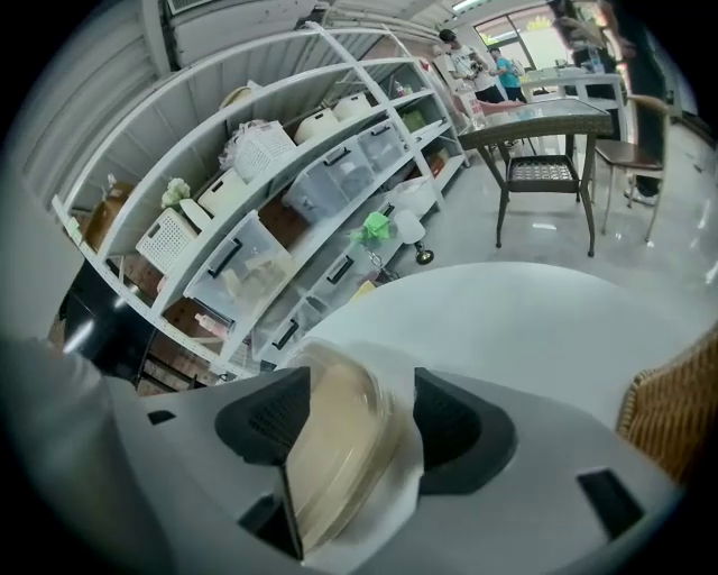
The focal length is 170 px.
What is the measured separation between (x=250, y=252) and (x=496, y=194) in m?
1.78

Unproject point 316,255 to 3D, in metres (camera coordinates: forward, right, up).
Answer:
(1.047, -0.272, 0.204)

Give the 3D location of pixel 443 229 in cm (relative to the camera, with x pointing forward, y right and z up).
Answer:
(124.1, 66.8, 46.5)

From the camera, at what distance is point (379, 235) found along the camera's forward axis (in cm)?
99.2

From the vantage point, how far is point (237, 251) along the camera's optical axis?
0.53 m

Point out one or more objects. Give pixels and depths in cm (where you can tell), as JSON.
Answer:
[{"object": "round white bench", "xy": [527, 326]}, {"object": "lighter straw basket", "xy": [674, 417]}, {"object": "white metal shelves", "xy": [294, 262], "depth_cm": 71.8}]

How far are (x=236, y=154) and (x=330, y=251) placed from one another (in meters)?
0.79

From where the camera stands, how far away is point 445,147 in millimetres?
1576

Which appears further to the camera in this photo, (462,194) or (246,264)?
(462,194)

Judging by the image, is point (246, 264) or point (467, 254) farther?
point (467, 254)

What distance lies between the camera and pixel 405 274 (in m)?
1.19

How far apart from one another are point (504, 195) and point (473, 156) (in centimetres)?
177.6

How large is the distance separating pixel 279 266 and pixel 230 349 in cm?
53.8

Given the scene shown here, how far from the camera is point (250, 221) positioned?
1.840ft

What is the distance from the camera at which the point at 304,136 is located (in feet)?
2.71

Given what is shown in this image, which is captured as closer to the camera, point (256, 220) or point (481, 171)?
point (256, 220)

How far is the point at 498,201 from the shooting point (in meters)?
1.05

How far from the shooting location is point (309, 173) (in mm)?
715
